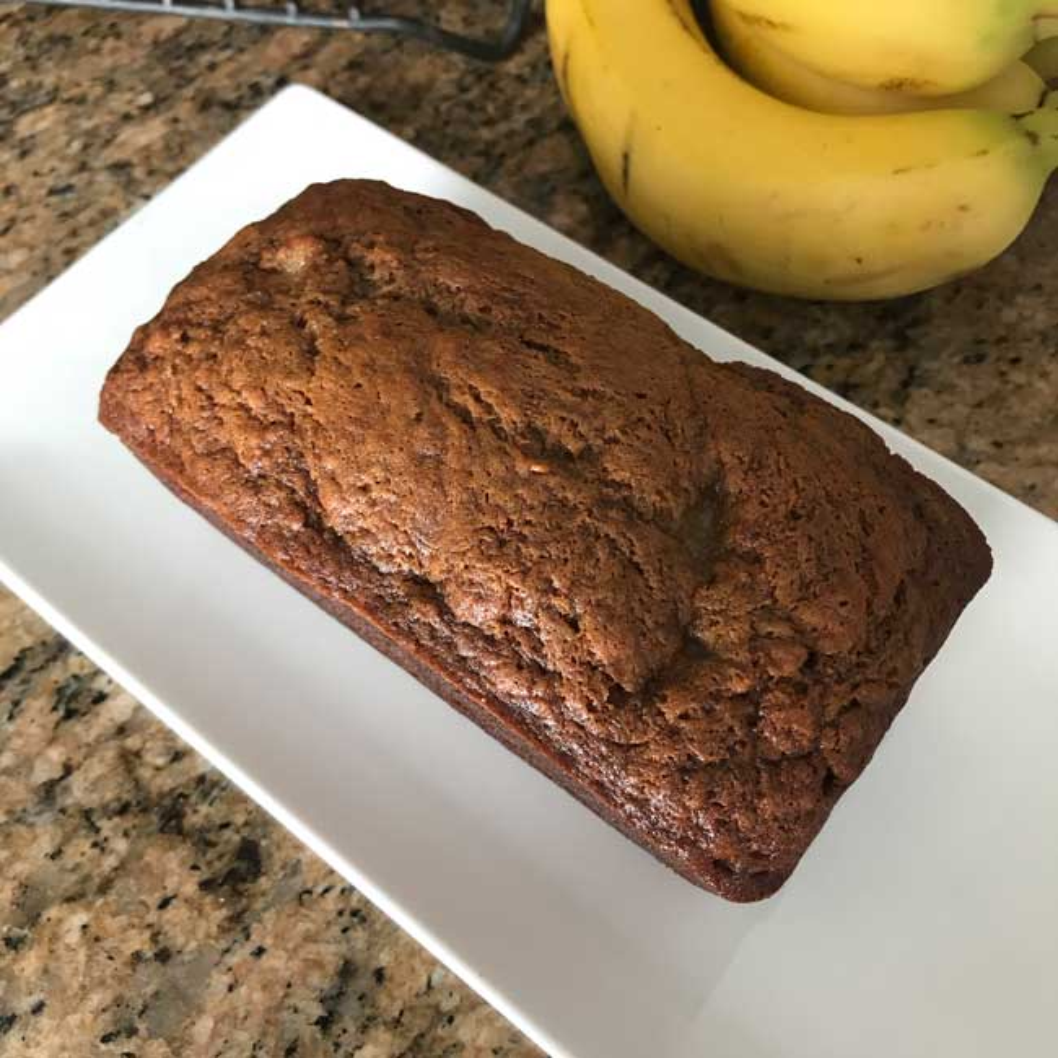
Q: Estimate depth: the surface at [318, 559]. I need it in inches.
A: 16.6 in.
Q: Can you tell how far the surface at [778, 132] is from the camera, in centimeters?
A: 47.7 cm.
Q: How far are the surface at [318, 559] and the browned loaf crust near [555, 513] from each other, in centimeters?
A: 5.9 cm.
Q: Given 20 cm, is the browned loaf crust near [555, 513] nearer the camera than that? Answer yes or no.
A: No.
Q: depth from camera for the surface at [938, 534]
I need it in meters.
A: 0.428 m.
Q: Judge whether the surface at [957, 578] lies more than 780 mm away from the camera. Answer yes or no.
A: No.
